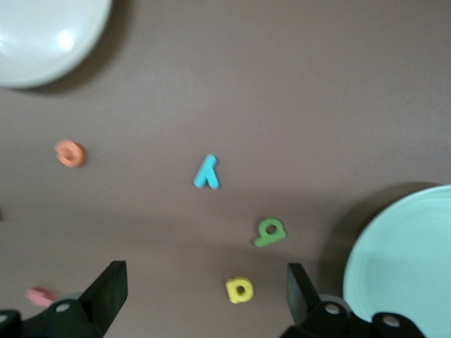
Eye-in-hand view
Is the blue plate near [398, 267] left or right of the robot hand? right
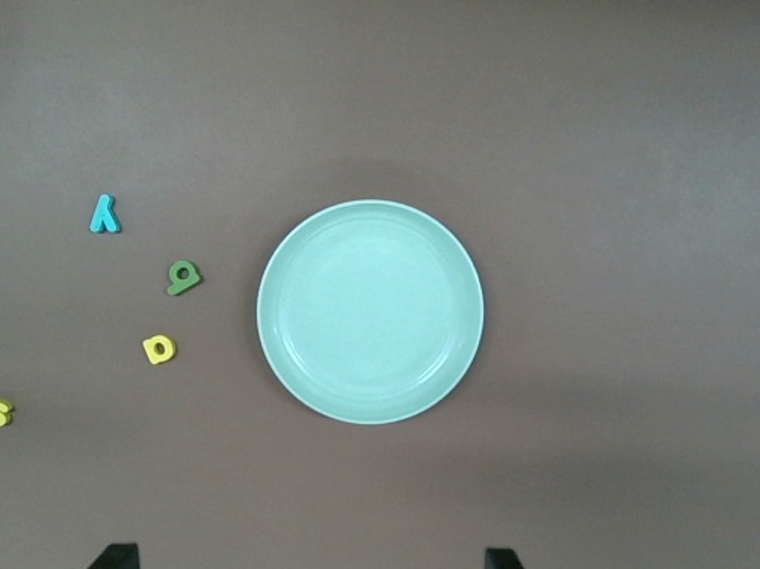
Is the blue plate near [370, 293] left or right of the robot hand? right
